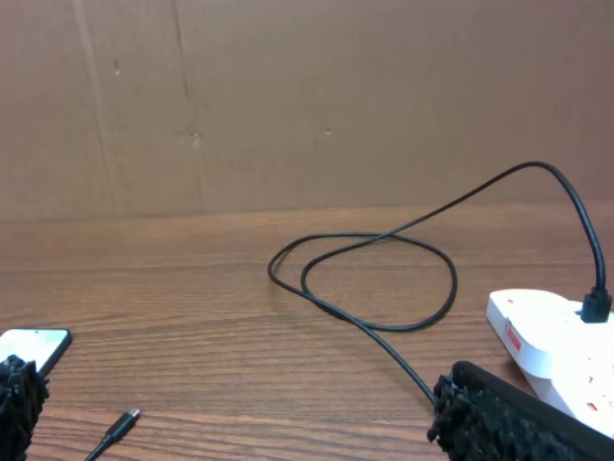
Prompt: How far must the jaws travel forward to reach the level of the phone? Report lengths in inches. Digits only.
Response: 9.3

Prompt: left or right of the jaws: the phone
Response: left

